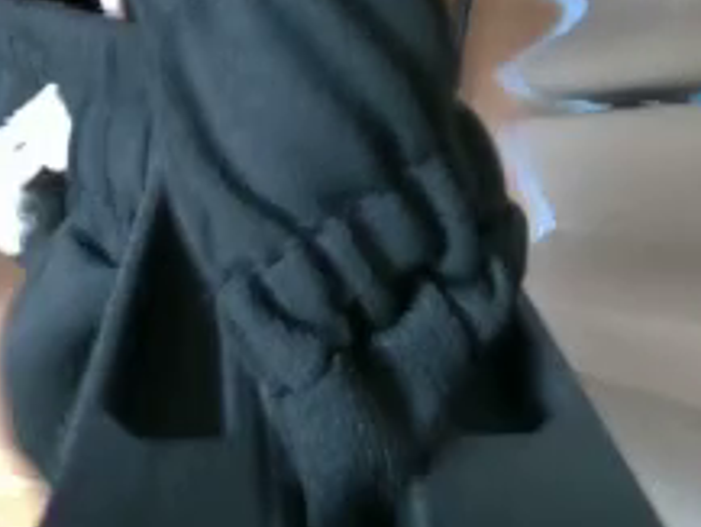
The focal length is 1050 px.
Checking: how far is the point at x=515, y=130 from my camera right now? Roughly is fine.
1.3 metres
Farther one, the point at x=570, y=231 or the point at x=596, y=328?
the point at x=570, y=231
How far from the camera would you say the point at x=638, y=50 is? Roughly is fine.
1.1 metres
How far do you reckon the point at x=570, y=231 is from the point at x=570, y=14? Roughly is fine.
0.3 metres
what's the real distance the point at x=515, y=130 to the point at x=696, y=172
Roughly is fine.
0.3 metres
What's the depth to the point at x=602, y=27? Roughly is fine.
1.2 metres
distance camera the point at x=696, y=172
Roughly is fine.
1.0 metres
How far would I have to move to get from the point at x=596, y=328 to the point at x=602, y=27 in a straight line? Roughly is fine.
0.4 metres
